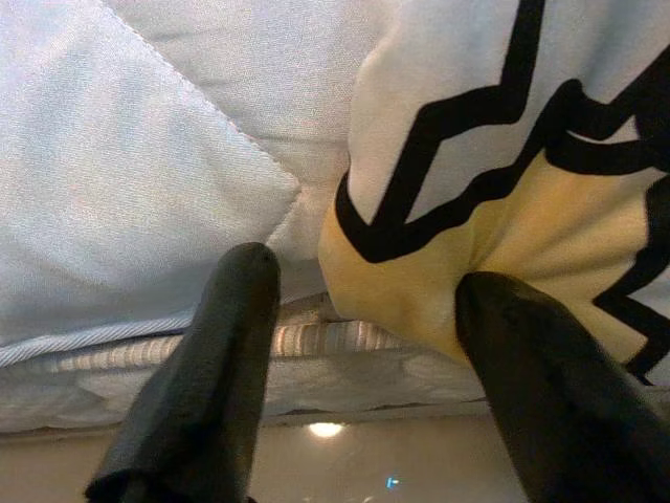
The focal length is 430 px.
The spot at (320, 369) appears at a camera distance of 6.2 inches.
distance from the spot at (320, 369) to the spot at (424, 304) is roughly 2.9 inches
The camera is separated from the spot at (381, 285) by 3.6 inches.
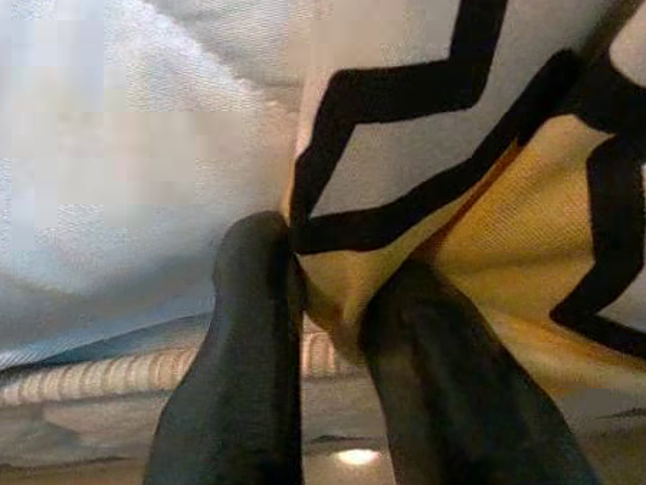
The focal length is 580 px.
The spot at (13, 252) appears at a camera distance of 4.2 inches.
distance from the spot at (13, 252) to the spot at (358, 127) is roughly 3.0 inches
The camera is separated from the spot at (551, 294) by 3.2 inches.
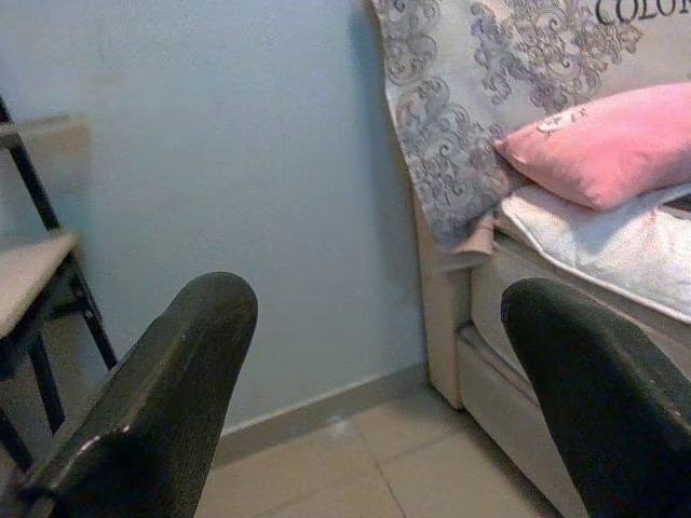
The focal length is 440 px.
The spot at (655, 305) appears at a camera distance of 22.6 inches.
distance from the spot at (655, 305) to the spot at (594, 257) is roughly 4.6 inches
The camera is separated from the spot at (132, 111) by 31.2 inches.
